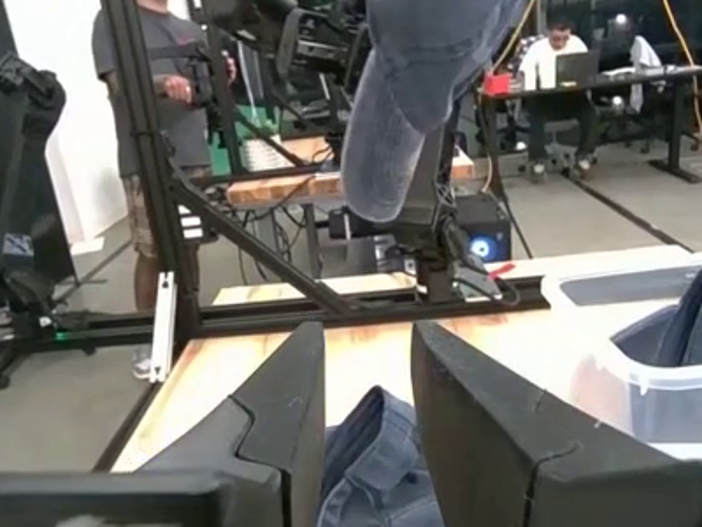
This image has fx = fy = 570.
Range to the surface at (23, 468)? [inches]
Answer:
The camera is 76.8 in from the surface at (23, 468).
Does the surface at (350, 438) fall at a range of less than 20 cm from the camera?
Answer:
No.
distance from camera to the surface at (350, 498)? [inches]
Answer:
18.0 in.
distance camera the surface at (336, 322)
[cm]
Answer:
82.7 cm.
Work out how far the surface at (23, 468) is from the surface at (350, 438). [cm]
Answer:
Somewhere around 197.0 cm.
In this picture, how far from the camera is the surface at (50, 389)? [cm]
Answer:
246.3 cm, roughly.
